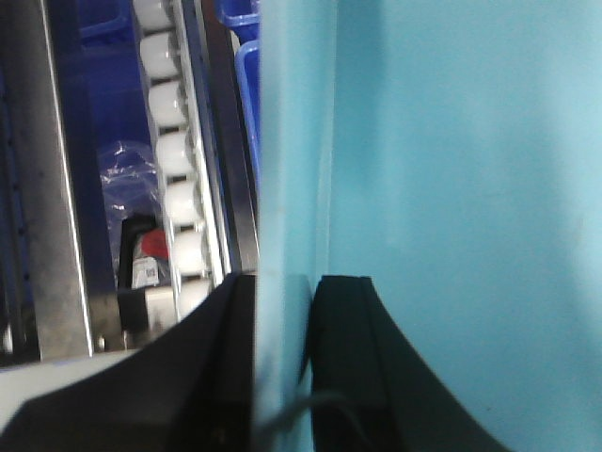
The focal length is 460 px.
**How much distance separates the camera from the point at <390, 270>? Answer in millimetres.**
192 mm

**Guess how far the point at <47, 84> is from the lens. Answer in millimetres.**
310 mm

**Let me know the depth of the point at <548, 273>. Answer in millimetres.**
185 mm

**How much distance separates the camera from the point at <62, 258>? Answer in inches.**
11.6 in

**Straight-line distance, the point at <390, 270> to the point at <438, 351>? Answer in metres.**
0.036 m

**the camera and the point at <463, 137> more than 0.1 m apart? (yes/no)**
yes

